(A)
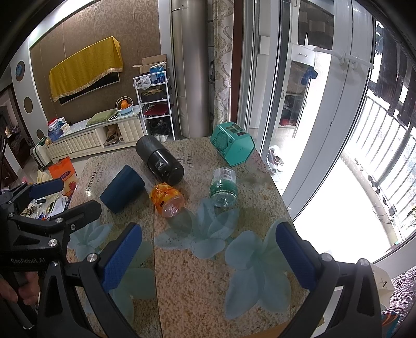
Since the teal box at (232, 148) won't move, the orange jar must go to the right in the image to meet it.
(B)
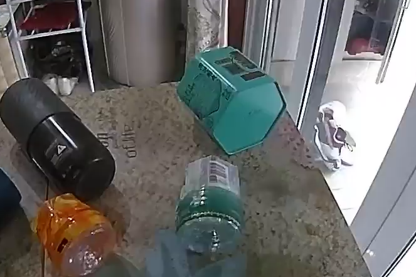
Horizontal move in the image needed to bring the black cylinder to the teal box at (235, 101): right.
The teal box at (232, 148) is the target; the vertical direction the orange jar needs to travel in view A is up.
